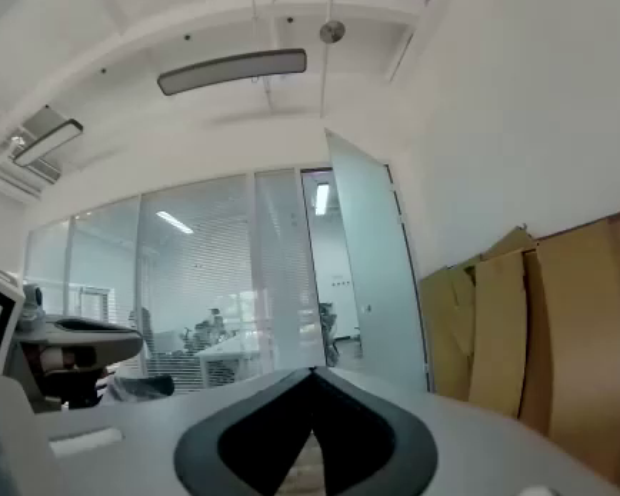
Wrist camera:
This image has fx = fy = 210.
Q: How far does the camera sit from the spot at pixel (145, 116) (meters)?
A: About 1.995 m.
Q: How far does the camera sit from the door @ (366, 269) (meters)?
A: About 1.277 m.
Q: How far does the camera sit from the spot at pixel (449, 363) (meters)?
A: About 1.126 m.
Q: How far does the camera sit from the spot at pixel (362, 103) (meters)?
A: About 2.085 m.
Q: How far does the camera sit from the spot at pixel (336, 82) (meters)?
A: About 2.160 m.
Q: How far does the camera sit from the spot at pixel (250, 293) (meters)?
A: About 1.586 m.
